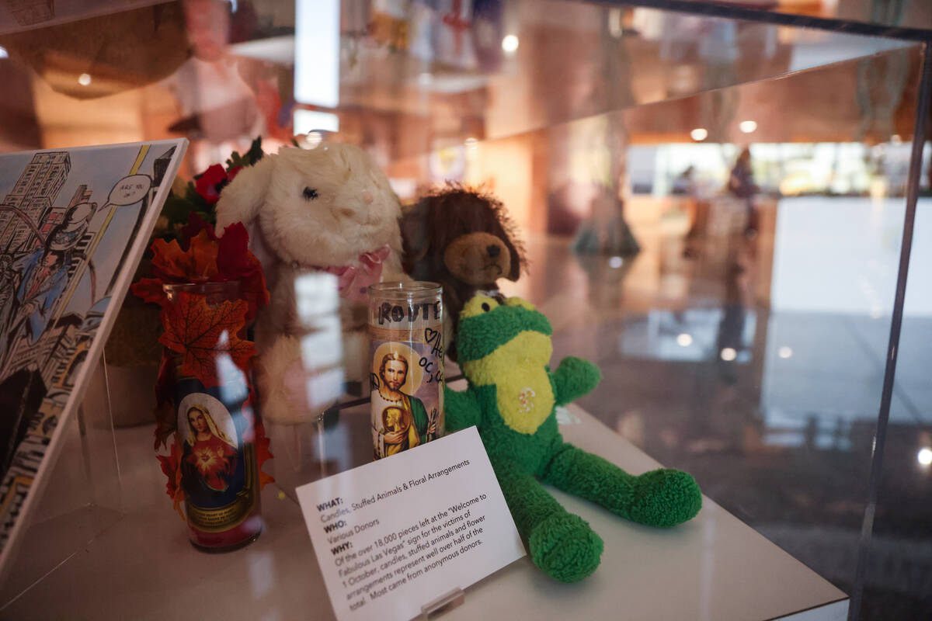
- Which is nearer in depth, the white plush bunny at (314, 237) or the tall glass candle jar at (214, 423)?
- The closer one is the tall glass candle jar.
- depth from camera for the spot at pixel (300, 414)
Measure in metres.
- Close to 0.529 m.
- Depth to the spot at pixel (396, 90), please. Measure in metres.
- Estimated at 0.659 m.
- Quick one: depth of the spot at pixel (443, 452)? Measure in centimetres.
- That's 45.1 cm.
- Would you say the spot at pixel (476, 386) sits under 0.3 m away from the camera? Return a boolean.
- False
